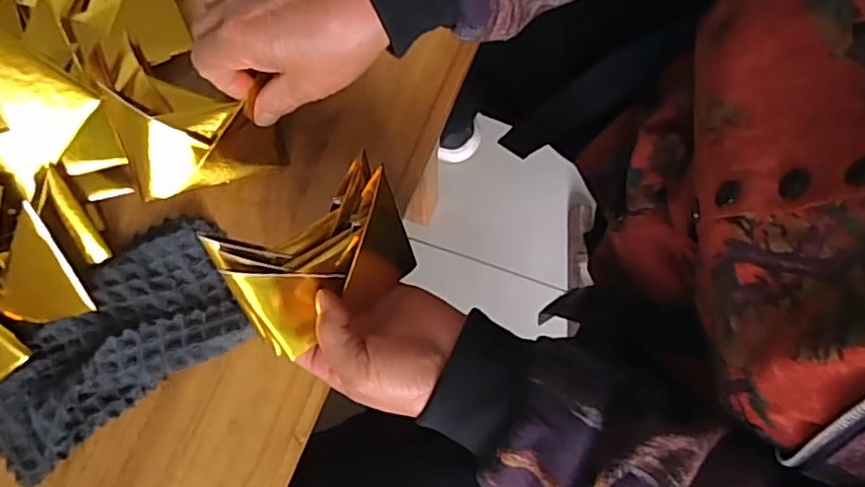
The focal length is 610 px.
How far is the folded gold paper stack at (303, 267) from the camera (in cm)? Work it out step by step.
Edges: (237, 304), (402, 220)
Physical span ≈ 10.5 cm
Apparent span = sqrt((402 - 237)^2 + (304 - 220)^2) = 185 px
Depth = focal length * physical span / apparent span = 610 * 10.5 / 185 = 34.6 cm
